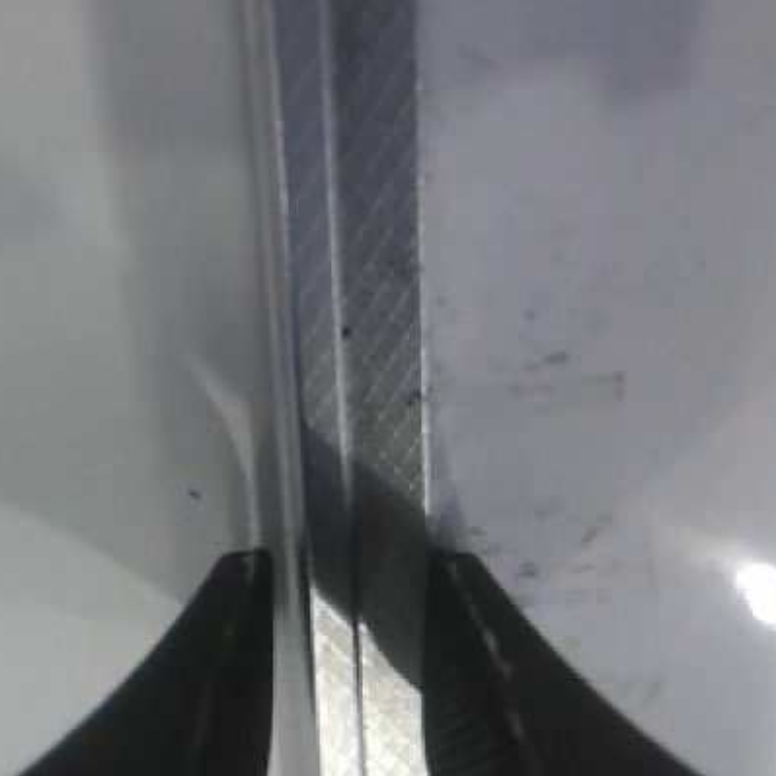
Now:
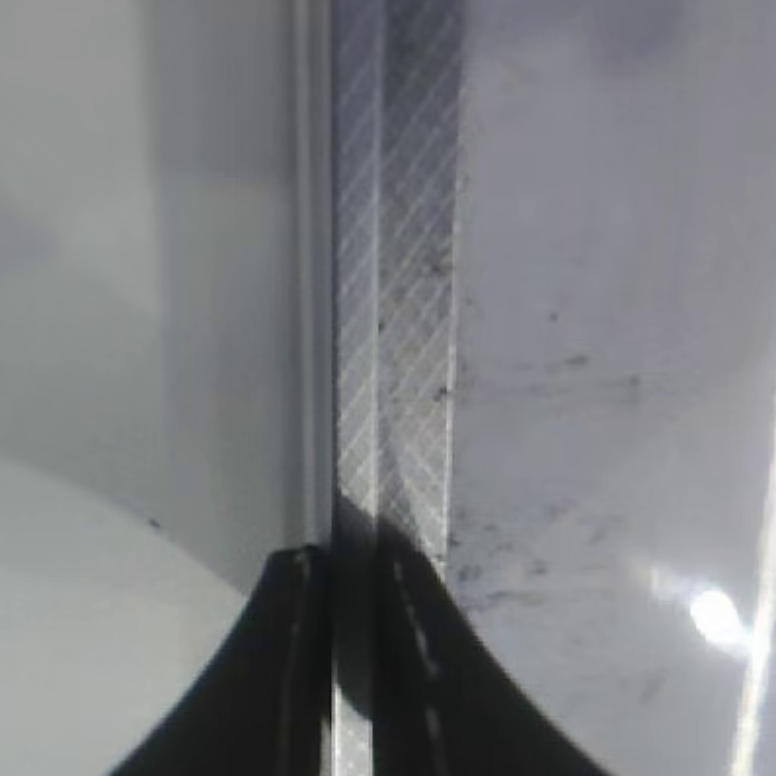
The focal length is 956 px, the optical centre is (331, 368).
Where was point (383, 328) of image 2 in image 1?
[348, 335]
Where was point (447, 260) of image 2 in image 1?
[413, 261]
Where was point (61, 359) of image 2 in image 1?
[30, 370]
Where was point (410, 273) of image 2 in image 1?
[374, 277]
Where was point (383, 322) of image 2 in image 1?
[348, 329]
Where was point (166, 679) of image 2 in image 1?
hidden
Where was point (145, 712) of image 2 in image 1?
hidden
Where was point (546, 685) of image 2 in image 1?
hidden
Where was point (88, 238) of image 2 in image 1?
[52, 248]
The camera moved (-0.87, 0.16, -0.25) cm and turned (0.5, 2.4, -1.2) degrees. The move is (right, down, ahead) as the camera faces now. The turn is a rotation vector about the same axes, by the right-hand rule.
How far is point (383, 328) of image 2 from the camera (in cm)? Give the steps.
Same point in image 1: (348, 335)
Lens distortion: small
Without the rotation = (348, 335) rotated by (-0.5, -2.4, 1.2) degrees = (309, 343)
Parallax in x = 309 - 383 = -74 px
Pixels from centre = 309 - 331 = -22 px
Depth = (focal length * move right - pixels from centre * move ahead) / parallax = (956 * (-0.87) - (-22) * (-0.25)) / (-74) = (-831.72 - 5.5) / (-74) = -837.22 / (-74) = 11.3 cm
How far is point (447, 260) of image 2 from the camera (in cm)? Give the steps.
Same point in image 1: (413, 261)
Lens distortion: small
Without the rotation = (413, 261) rotated by (-0.5, -2.4, 1.2) degrees = (375, 271)
Parallax in x = 375 - 447 = -72 px
Pixels from centre = 375 - 331 = 44 px
Depth = (focal length * move right - pixels from centre * move ahead) / parallax = (956 * (-0.87) - 44 * (-0.25)) / (-72) = (-831.72 - (-11)) / (-72) = -820.72 / (-72) = 11.4 cm
